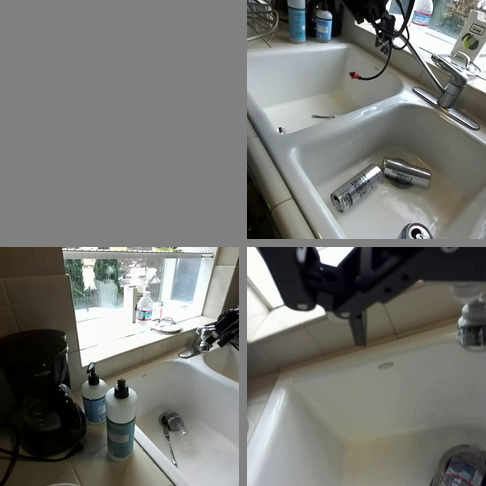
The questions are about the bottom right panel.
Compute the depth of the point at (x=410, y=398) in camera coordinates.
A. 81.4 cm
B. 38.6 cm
B. 38.6 cm
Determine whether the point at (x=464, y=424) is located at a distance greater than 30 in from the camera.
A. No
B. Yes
A. No
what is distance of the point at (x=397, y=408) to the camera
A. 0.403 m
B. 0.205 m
A. 0.403 m
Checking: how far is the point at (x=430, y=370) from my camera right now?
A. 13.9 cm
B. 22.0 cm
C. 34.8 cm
C. 34.8 cm
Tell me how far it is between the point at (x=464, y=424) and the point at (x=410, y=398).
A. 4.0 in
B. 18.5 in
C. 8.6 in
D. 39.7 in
A. 4.0 in
